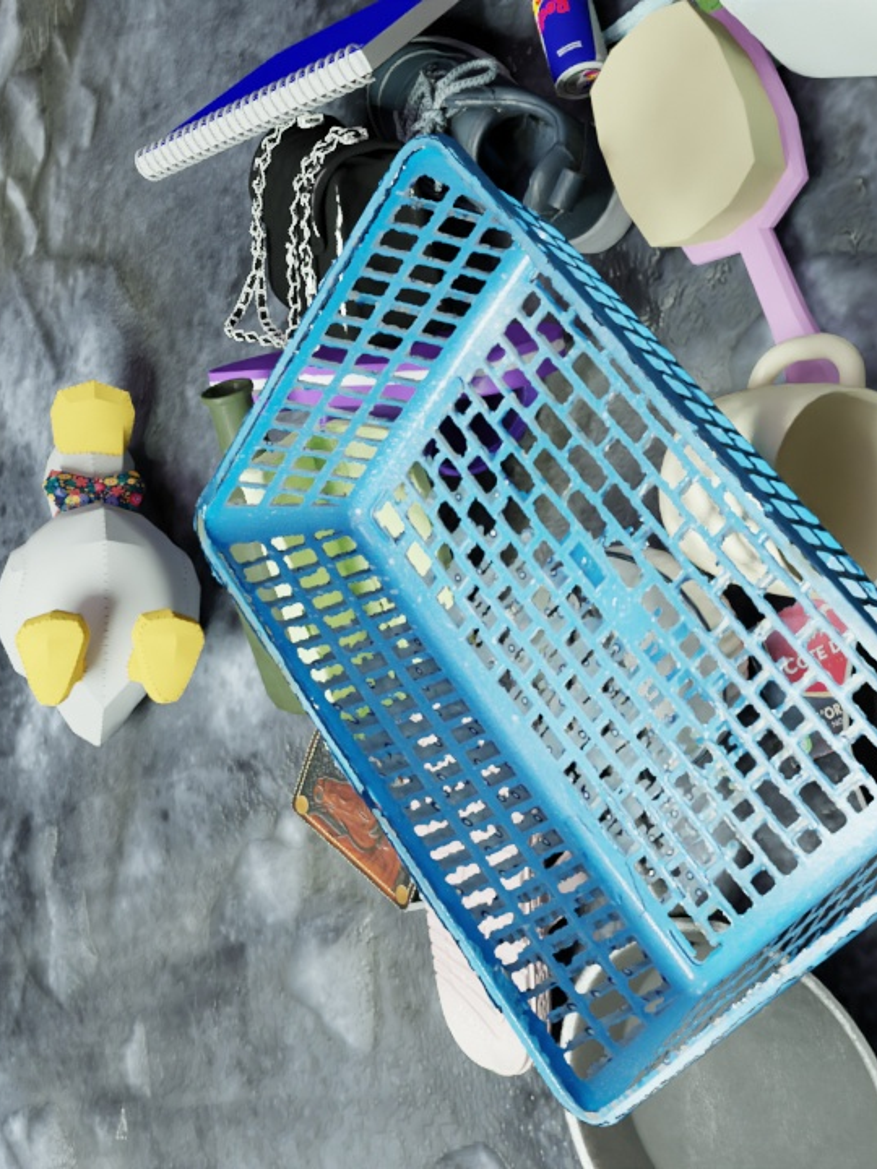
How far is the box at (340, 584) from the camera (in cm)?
84.3
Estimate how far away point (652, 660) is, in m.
0.716
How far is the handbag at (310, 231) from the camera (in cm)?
88.4
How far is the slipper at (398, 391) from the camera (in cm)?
88.4
